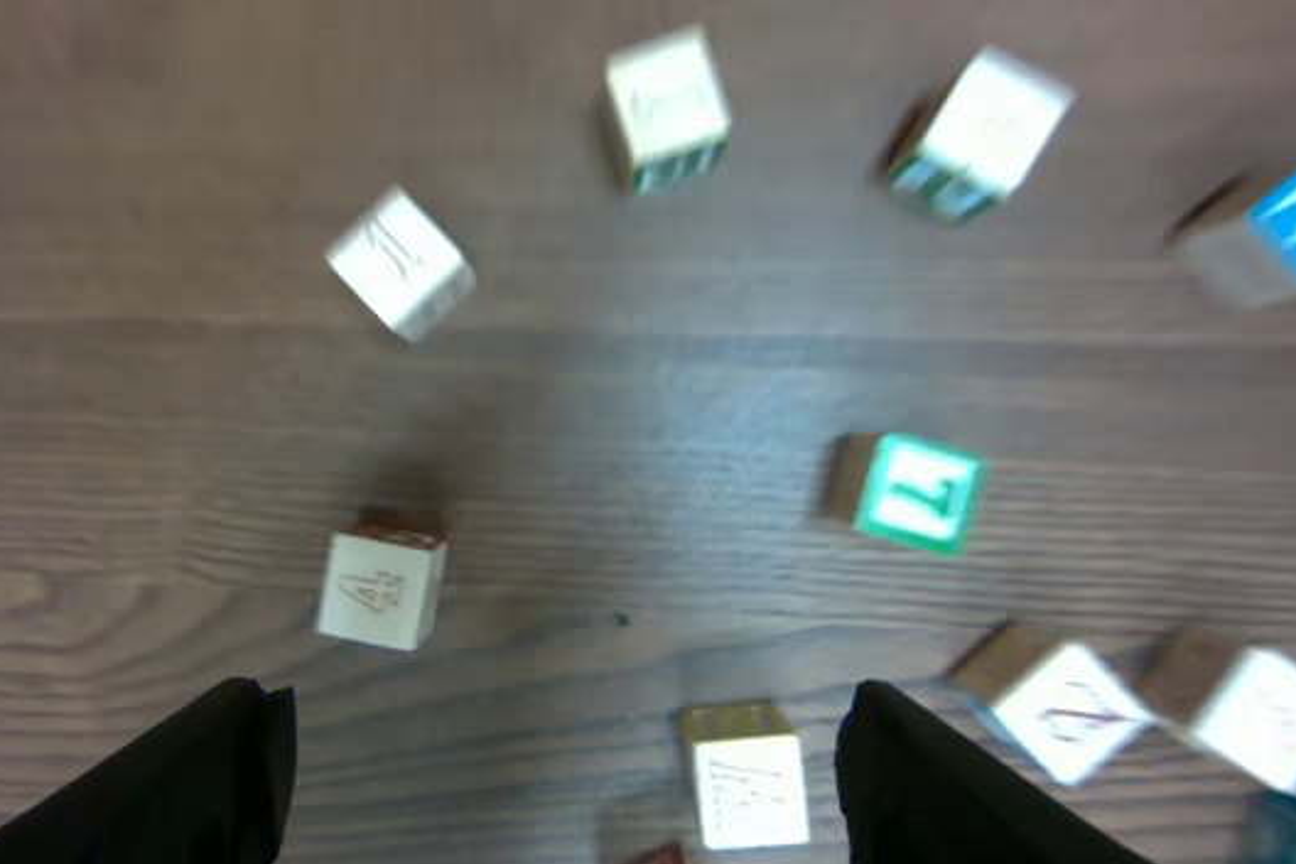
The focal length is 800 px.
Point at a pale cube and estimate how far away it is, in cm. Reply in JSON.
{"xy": [381, 590], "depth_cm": 23.3}
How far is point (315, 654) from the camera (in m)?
0.265
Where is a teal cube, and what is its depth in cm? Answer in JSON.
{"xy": [909, 494], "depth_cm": 22.3}
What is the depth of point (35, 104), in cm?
27.6
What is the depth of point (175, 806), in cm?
7.2
